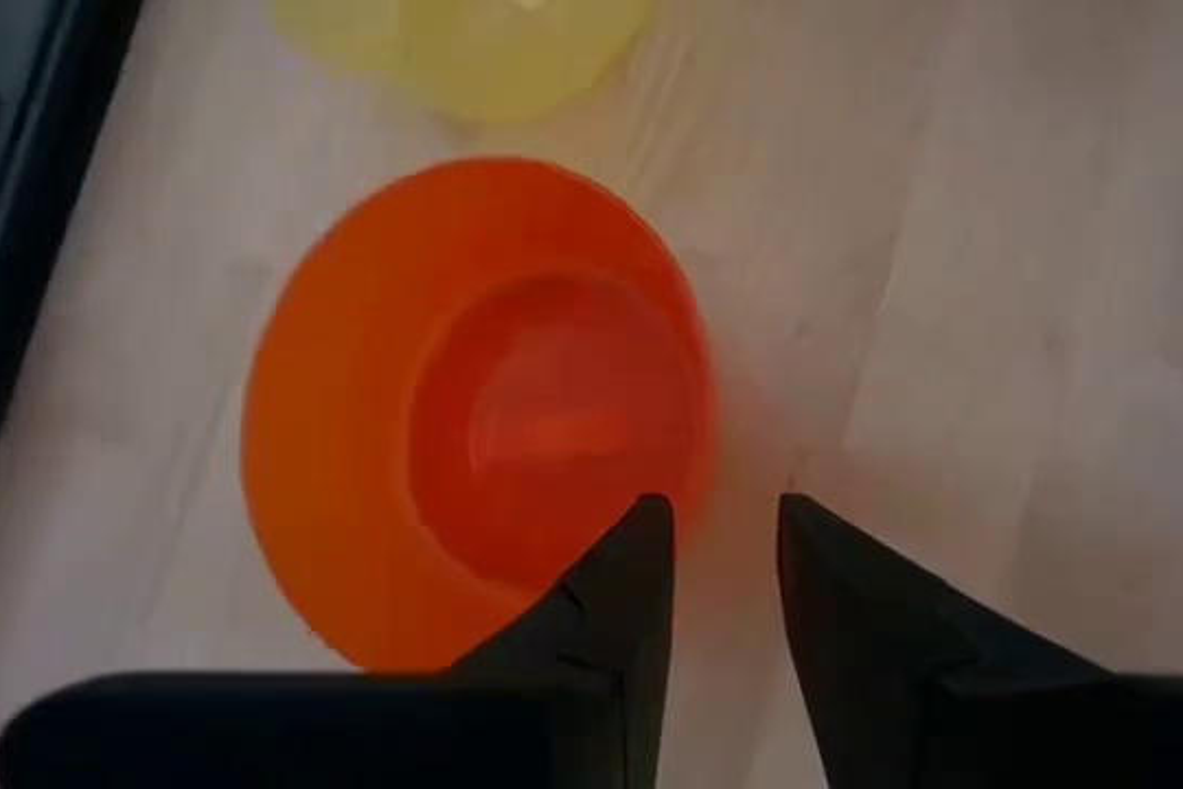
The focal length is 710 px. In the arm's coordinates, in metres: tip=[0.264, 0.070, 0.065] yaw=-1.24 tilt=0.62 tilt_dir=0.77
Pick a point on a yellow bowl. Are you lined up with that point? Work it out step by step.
Yellow bowl: pixel (494, 58)
Spot straight below the gripper: (795, 535)
Offset right in the image ≈ -0.089 m
Offset up in the image ≈ 0.151 m
Image right, in the arm's axes = (cos(yaw), sin(yaw)) = (cos(-1.24), sin(-1.24)) = (0.325, -0.946)
Image up, in the arm's axes = (-sin(yaw), cos(yaw)) = (0.946, 0.325)
Move = offset right * image right + offset up * image up = -0.089 * (0.325, -0.946) + 0.151 * (0.946, 0.325) = (0.114, 0.133) m
Goal = tip + move = (0.264, 0.070) + (0.114, 0.133) = (0.378, 0.203) m
Distance to move = sqrt(0.114^2 + 0.133^2) = 0.175 m
Lined up (within 0.02 m)? 0.175 >= 0.02, so no
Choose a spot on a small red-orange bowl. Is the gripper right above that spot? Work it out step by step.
Small red-orange bowl: pixel (478, 402)
Spot straight below the gripper: (795, 535)
Offset right in the image ≈ -0.091 m
Offset up in the image ≈ 0.040 m
Image right, in the arm's axes = (cos(yaw), sin(yaw)) = (cos(-1.24), sin(-1.24)) = (0.325, -0.946)
Image up, in the arm's axes = (-sin(yaw), cos(yaw)) = (0.946, 0.325)
Move = offset right * image right + offset up * image up = -0.091 * (0.325, -0.946) + 0.040 * (0.946, 0.325) = (0.008, 0.099) m
Goal = tip + move = (0.264, 0.070) + (0.008, 0.099) = (0.272, 0.169) m
Distance to move = sqrt(0.008^2 + 0.099^2) = 0.099 m
Lined up (within 0.02 m)? 0.099 >= 0.02, so no
